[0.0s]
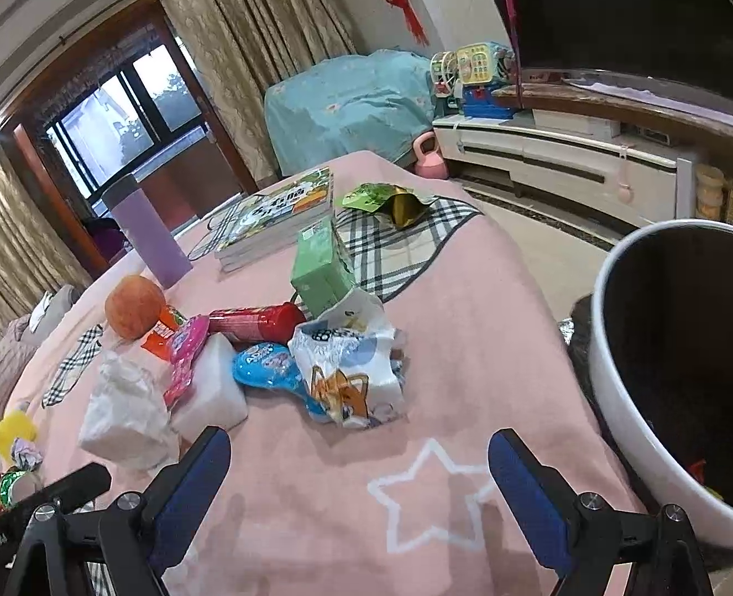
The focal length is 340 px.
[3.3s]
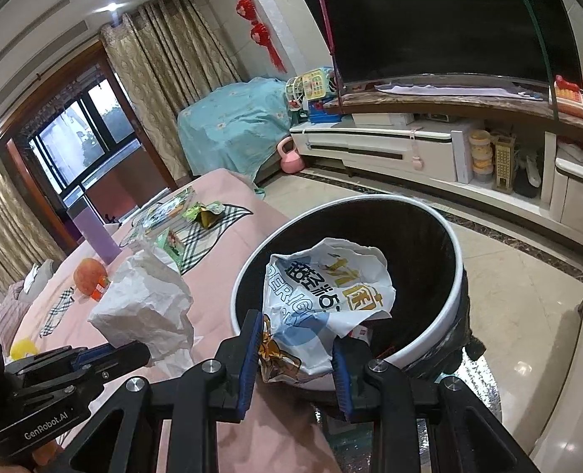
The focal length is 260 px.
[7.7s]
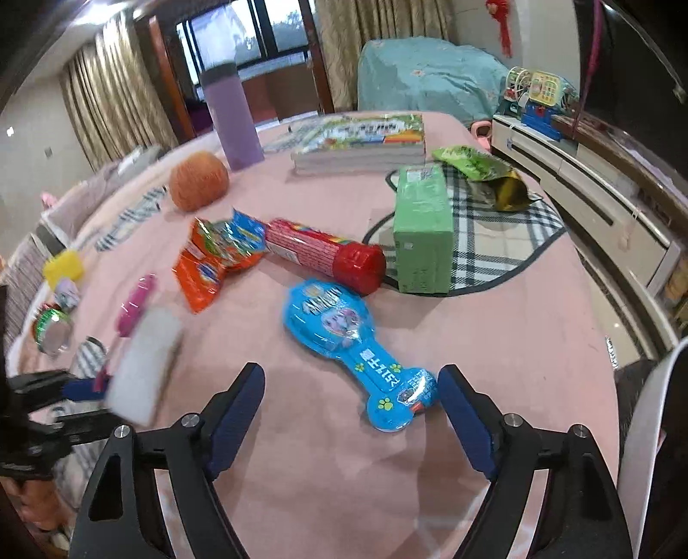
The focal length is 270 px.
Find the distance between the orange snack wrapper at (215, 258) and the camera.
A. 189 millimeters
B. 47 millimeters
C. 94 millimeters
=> A.
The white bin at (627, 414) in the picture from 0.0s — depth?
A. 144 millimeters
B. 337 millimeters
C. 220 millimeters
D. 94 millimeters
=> D.
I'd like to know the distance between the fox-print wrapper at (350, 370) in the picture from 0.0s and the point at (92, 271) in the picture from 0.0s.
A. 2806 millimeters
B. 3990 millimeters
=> A.
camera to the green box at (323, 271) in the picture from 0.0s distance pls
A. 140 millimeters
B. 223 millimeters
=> B.
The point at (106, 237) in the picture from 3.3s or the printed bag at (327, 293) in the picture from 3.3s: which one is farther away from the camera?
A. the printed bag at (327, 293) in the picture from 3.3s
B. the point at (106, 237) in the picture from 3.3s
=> B.
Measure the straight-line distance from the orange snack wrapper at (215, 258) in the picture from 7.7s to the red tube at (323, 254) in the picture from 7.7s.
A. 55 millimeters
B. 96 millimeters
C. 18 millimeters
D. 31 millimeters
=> B.
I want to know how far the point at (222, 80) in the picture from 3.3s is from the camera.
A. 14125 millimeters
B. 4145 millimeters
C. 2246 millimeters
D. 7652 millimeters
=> C.
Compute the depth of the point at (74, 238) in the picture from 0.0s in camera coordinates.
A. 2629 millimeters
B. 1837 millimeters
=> B.
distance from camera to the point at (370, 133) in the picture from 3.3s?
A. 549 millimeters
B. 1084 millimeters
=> B.
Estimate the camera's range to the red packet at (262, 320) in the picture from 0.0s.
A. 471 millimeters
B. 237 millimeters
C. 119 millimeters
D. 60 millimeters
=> B.
